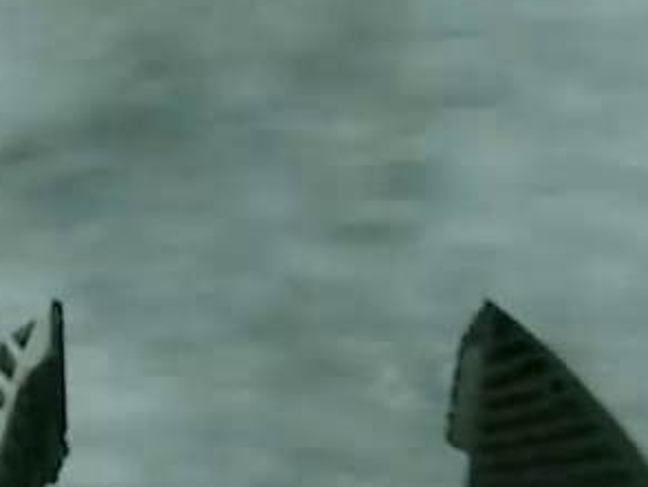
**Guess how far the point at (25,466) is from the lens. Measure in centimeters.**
10.1 cm

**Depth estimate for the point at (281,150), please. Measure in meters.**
0.143 m

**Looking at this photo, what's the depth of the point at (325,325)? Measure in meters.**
0.149 m

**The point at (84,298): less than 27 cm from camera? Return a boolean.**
True

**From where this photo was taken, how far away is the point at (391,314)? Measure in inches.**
5.9 in

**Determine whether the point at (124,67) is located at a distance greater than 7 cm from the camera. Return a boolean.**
True

